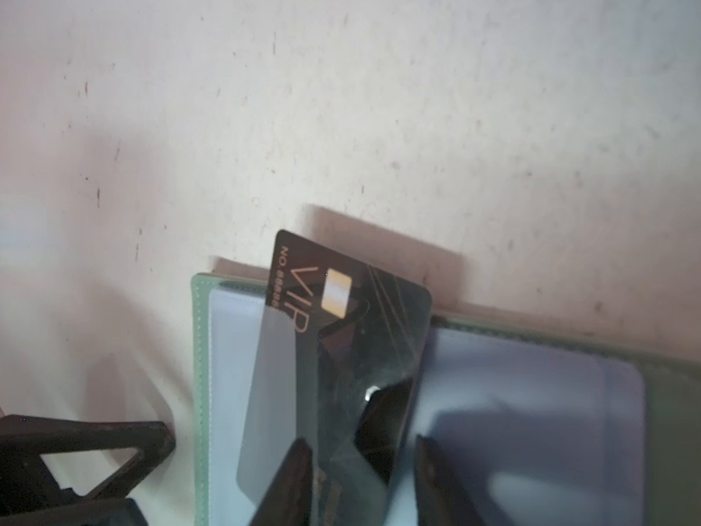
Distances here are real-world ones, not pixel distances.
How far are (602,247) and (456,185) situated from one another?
0.111ft

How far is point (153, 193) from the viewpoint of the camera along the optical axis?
0.619 ft

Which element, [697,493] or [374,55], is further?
[374,55]

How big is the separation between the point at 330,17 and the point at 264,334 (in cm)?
9.4

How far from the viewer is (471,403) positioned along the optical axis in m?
0.09

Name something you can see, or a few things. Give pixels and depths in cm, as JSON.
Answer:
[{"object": "sage-green card holder", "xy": [686, 404], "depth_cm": 7.2}]

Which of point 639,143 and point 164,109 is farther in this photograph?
point 164,109

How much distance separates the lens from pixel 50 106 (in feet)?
0.90

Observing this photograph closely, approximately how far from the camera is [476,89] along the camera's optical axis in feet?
0.29

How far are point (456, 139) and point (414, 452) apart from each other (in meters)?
0.07

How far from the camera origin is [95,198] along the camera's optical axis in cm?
23.4

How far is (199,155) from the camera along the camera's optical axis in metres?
0.16

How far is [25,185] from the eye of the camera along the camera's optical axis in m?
0.33

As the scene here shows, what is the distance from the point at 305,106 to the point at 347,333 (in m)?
0.07

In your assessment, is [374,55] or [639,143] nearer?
[639,143]

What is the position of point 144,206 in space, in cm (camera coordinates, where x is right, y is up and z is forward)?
(-10.2, 2.7, 19.5)

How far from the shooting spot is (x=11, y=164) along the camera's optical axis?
1.150 ft

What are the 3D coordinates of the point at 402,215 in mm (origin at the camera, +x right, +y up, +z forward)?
(14, 12, 105)
